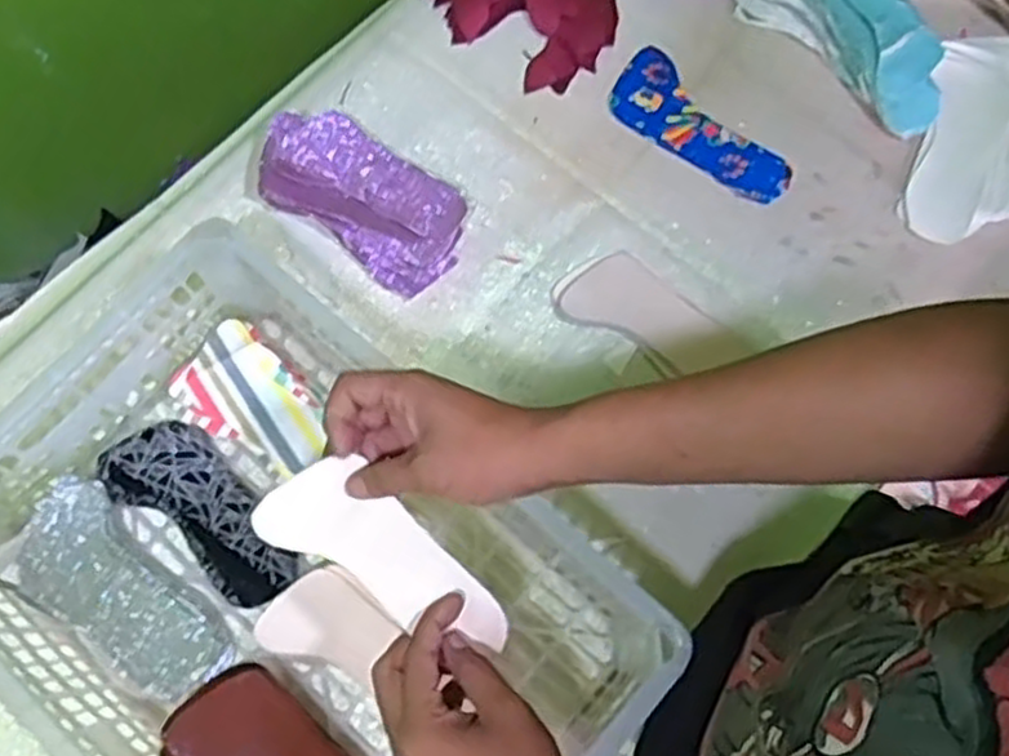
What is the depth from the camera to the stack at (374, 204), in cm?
77.6
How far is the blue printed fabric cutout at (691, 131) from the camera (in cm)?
80.8
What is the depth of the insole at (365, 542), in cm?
55.5
